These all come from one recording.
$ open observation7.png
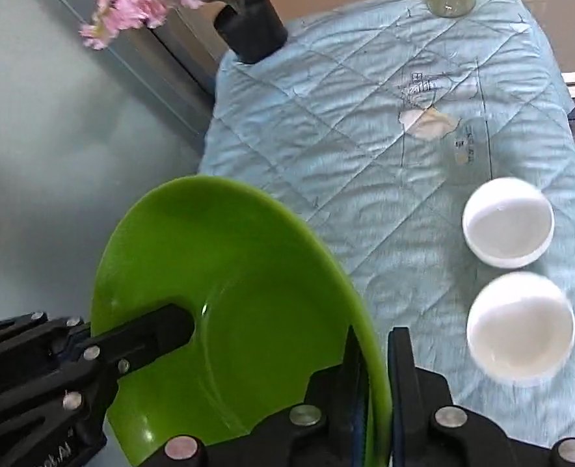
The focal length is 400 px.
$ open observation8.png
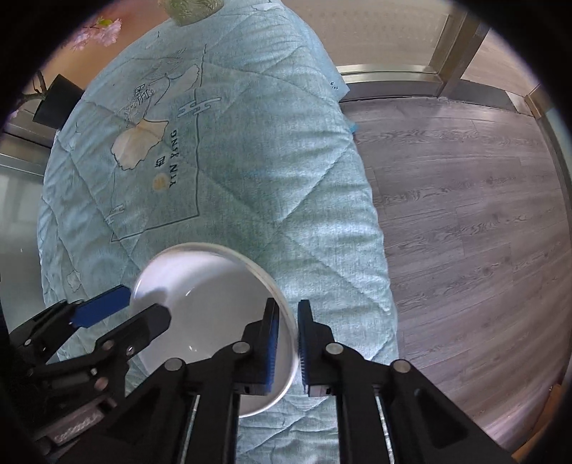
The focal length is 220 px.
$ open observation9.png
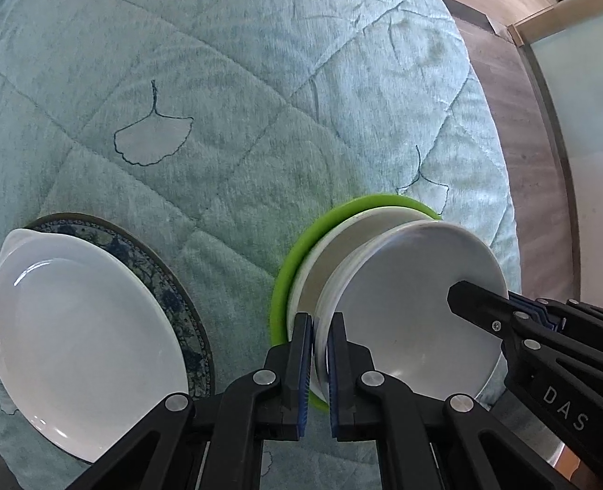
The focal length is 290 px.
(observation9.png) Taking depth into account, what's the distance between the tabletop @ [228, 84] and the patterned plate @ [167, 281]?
12.7 cm.
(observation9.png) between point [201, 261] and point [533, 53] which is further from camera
Point [533, 53].
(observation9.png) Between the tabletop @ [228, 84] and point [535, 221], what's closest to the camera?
The tabletop @ [228, 84].
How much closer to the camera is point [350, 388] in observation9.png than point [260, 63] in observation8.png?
8.3 cm.
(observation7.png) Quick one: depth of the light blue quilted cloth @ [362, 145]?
54.4 cm.
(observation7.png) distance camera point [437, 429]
6.7 cm.
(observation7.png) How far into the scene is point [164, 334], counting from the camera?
15.1 cm.
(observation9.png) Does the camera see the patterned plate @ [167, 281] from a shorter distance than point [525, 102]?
Yes.
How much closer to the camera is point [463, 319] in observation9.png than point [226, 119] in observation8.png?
2.5 cm.
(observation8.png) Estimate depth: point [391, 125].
58.3 cm.
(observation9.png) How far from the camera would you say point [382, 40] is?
19.6 cm.
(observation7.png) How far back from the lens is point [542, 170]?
40.8 cm.
